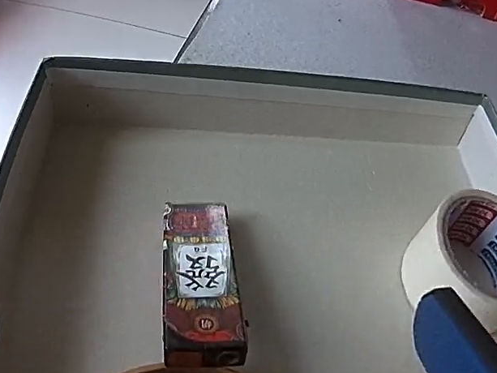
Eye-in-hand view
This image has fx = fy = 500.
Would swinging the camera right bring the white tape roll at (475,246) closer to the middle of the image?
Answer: yes
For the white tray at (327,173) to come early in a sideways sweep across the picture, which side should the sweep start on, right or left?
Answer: right
